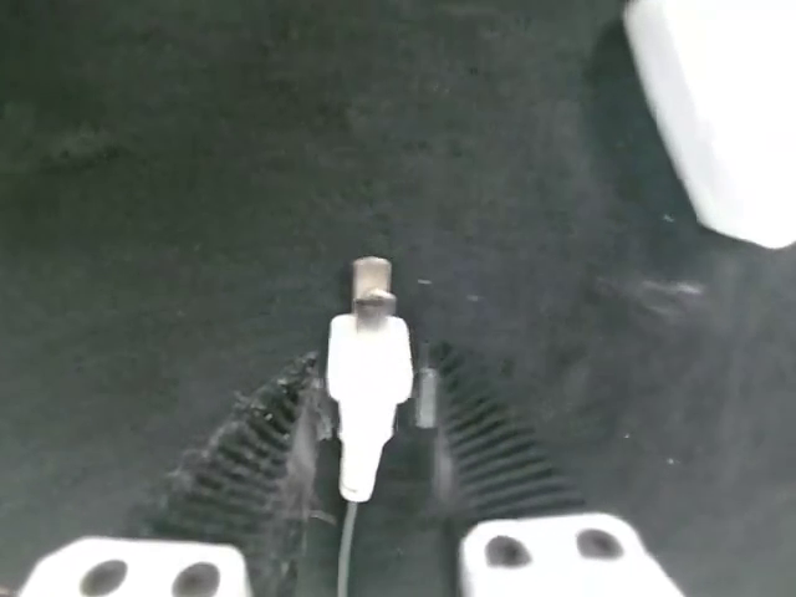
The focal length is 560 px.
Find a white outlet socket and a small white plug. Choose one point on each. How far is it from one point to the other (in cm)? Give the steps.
White outlet socket: at (721, 112), depth ≈ 9.3 cm
Small white plug: at (370, 361), depth ≈ 10.9 cm
Gap in the image plane ≈ 7.2 cm
Depth gap = 10.9 − 9.3 = 1.6 cm
Total distance = √(gap in the image plane² + depth gap²) = √(7.2² + 1.6²) = 7.4 cm
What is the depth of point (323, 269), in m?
0.11
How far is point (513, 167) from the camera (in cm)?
10.8
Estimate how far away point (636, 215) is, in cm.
11.5
